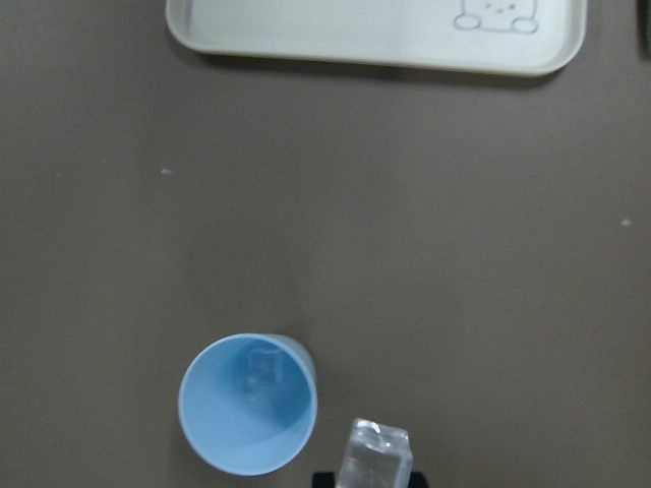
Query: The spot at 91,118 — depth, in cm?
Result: roughly 37.1 centimetres
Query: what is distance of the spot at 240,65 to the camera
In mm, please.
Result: roughly 363 millimetres
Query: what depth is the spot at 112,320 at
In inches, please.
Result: roughly 14.0 inches
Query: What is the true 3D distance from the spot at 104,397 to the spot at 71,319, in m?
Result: roughly 0.064 metres
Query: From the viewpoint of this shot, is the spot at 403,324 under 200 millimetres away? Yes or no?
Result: no
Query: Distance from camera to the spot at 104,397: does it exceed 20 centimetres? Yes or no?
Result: yes
